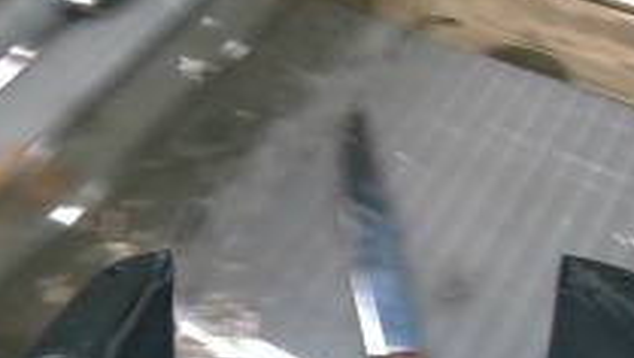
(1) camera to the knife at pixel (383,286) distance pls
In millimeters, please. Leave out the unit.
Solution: 220
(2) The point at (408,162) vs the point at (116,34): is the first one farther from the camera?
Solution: nope
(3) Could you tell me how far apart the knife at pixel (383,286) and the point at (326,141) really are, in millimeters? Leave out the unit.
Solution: 68
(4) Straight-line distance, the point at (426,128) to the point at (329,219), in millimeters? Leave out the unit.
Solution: 58
